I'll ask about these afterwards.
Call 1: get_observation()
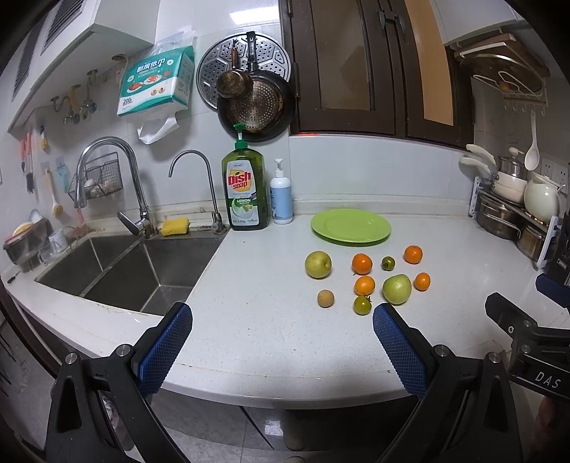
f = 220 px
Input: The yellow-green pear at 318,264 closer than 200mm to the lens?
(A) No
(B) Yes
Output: A
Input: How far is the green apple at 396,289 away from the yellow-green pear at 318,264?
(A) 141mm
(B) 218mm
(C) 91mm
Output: A
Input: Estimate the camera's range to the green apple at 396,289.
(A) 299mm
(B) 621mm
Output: A
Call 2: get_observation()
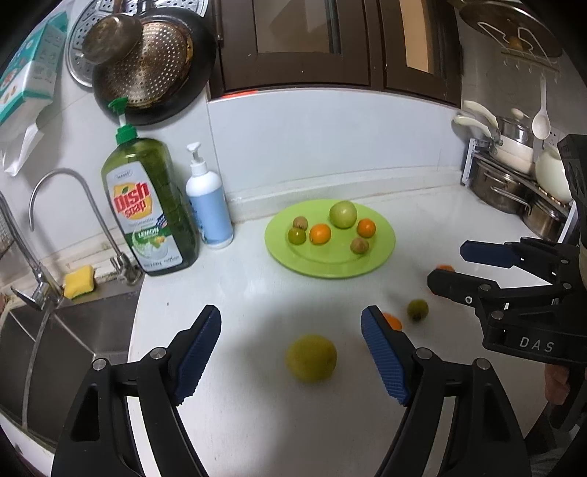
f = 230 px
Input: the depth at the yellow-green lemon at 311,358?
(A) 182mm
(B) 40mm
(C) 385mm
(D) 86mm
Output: A
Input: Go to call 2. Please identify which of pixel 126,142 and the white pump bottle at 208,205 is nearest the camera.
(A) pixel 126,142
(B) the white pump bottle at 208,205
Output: A
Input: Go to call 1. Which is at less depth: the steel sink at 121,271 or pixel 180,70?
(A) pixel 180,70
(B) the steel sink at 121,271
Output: A
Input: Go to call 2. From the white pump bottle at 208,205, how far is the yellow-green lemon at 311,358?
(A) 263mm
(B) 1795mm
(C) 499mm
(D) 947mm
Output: A
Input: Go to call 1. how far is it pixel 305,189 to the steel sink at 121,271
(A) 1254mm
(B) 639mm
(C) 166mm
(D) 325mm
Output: B
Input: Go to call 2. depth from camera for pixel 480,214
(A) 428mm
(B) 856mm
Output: A
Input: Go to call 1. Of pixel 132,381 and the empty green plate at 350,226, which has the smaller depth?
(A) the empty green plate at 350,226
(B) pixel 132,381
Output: B
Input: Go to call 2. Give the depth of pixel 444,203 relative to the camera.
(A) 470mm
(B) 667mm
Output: A
